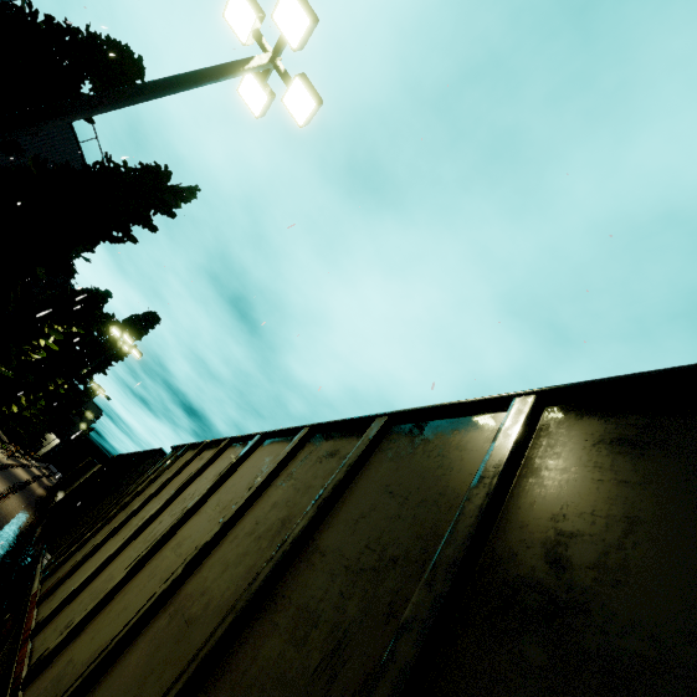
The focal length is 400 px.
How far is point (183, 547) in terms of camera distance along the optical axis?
11.5 ft

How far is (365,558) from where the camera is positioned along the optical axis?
6.22 feet

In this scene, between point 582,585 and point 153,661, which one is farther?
point 153,661

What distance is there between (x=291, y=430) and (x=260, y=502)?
0.97 metres

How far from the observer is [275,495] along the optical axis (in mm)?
3199

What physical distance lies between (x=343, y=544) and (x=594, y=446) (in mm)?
1311

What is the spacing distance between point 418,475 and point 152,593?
2.49 meters

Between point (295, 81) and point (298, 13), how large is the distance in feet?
3.39

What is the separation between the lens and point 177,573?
2.93m

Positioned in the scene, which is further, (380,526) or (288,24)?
(288,24)

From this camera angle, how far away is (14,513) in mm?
19299

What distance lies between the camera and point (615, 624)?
1058mm

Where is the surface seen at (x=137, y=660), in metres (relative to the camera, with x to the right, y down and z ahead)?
(-1.31, 1.95, 2.42)

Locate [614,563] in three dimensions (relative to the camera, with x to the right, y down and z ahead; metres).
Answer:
(0.81, 0.66, 1.19)

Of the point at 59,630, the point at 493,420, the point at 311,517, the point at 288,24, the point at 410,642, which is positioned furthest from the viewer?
the point at 288,24

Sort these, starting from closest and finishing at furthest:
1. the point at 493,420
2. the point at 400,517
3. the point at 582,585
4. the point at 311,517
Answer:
the point at 582,585 → the point at 400,517 → the point at 493,420 → the point at 311,517

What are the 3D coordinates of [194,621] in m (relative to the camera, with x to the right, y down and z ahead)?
(-0.94, 1.67, 2.38)

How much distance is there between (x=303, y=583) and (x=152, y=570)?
2.26 m

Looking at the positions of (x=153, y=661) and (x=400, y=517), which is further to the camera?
(x=153, y=661)

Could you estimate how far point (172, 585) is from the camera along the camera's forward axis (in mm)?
2851

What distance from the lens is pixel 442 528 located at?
1.75 metres

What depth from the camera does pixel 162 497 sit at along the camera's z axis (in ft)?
18.4

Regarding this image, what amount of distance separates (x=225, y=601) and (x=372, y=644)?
1.27 meters
